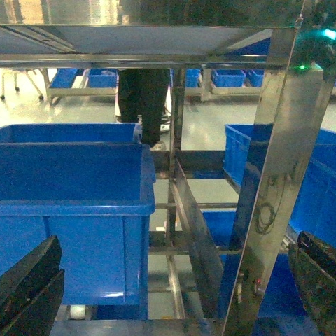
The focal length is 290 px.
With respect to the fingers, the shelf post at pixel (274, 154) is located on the right.
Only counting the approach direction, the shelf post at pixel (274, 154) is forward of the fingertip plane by 12.8 cm.
